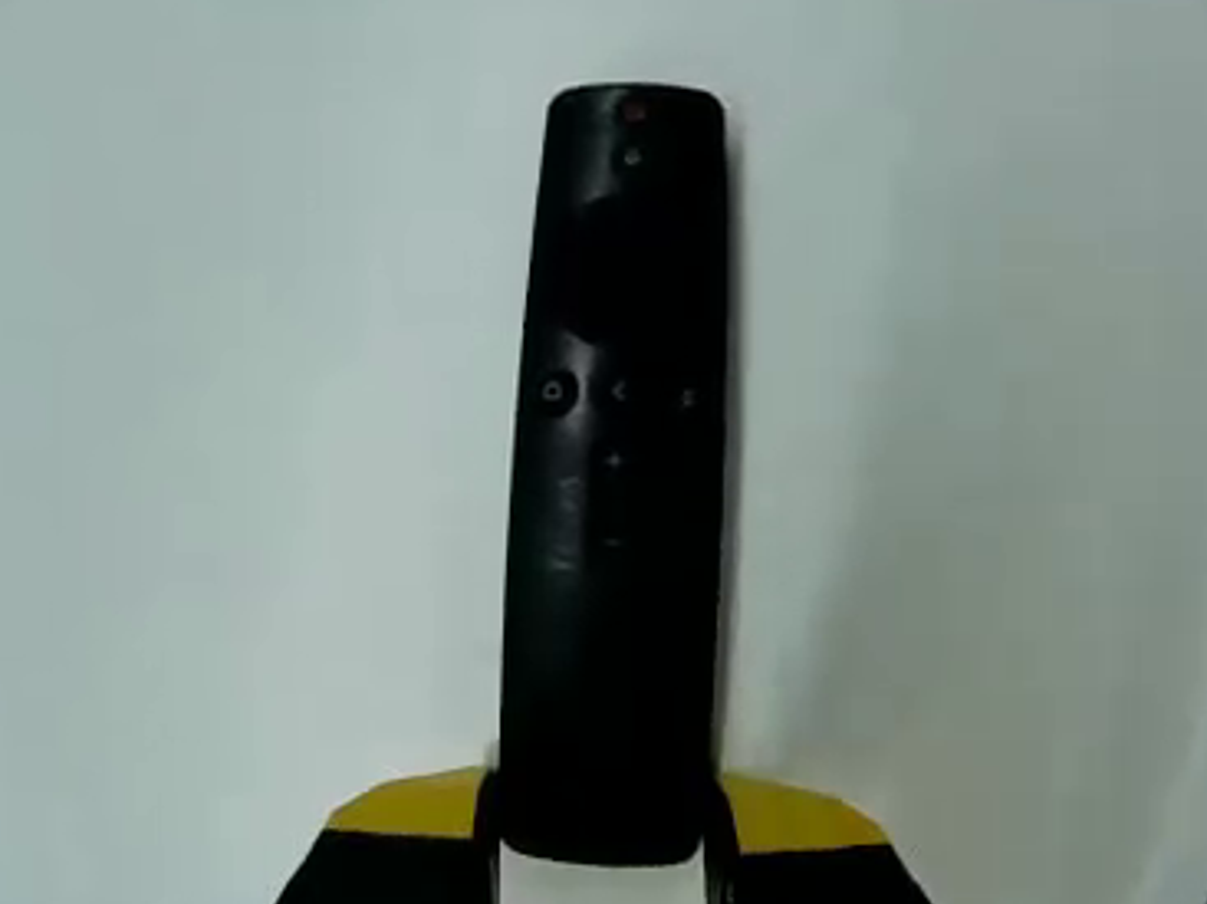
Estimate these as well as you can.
| grip width for the remote at (616, 471) | 1.4 inches |
| distance from the remote at (616, 471) to the white bench at (120, 405) | 4.9 inches |
| more remote of the white bench at (120, 405) and the remote at (616, 471) | the white bench |
